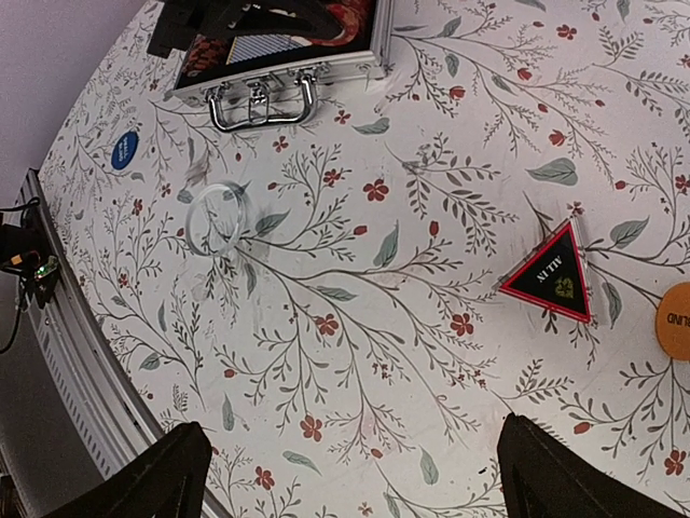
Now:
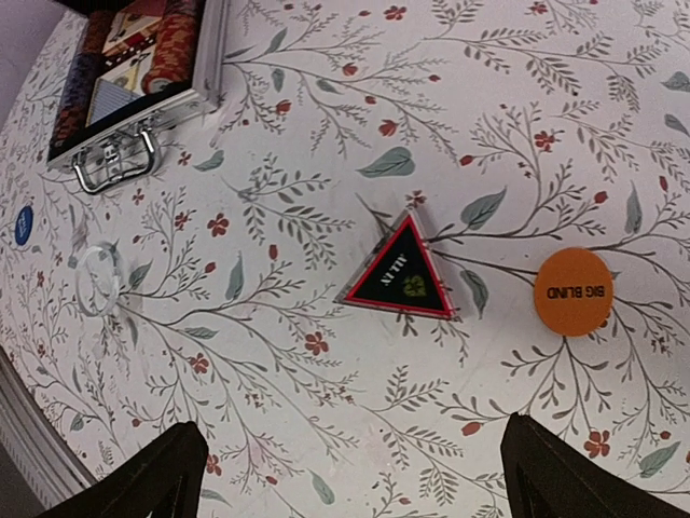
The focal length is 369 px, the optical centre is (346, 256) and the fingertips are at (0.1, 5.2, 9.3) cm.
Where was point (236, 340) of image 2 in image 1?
[377, 307]
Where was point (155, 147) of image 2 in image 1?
[314, 98]
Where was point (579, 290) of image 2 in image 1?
out of view
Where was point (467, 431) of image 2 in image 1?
[578, 429]
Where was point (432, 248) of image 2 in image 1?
[585, 257]
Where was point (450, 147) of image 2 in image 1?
[608, 169]
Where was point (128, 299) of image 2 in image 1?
[251, 245]
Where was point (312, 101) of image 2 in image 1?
[486, 95]
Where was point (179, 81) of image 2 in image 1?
[354, 40]
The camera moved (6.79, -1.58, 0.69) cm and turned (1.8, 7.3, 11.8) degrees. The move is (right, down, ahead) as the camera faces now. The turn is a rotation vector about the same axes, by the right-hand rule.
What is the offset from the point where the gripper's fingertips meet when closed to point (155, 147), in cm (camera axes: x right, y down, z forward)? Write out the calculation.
Same point in image 1: (314, 98)
Lens distortion: too large to triangulate
Estimated depth ≈ 25.1 cm
Right of the camera ≈ -14.8 cm
Down from the camera ≈ -8.5 cm
Offset = (right, down, depth) - fingertips = (-14.8, -8.5, 25.1) - (0.1, 5.2, 9.3) = (-14.9, -13.7, 15.8) cm
Between the fingers? no
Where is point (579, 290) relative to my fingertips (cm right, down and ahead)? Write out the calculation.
Same point in image 1: out of view, so can't triangulate
Estimated depth ≈ 17.3 cm
Right of the camera ≈ 12.7 cm
Down from the camera ≈ 1.8 cm
Offset = (right, down, depth) - fingertips = (12.7, 1.8, 17.3) - (0.1, 5.2, 9.3) = (12.6, -3.4, 8.0) cm
Between the fingers? no
